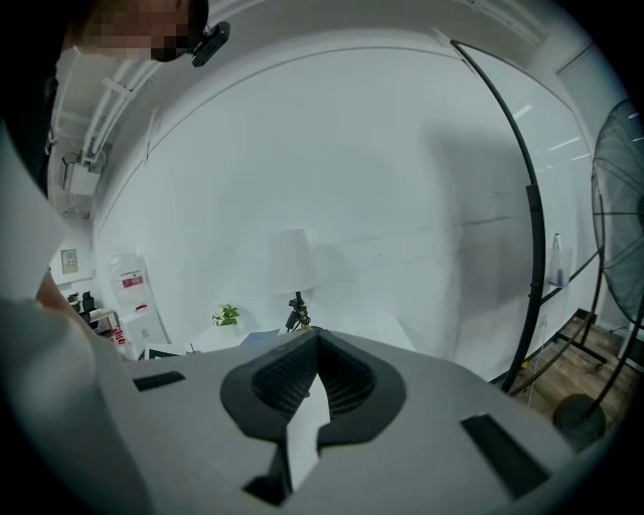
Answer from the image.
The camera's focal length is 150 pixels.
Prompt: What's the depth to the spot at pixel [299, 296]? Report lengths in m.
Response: About 0.480 m.

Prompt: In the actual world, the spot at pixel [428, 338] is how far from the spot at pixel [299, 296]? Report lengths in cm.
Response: About 57.7 cm.

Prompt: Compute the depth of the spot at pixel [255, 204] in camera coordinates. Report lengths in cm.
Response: About 59.7 cm.

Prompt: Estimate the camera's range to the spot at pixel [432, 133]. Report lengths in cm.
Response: About 44.4 cm.

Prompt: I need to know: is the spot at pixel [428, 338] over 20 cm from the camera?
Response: Yes.

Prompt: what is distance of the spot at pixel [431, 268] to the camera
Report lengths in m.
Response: About 0.499 m.

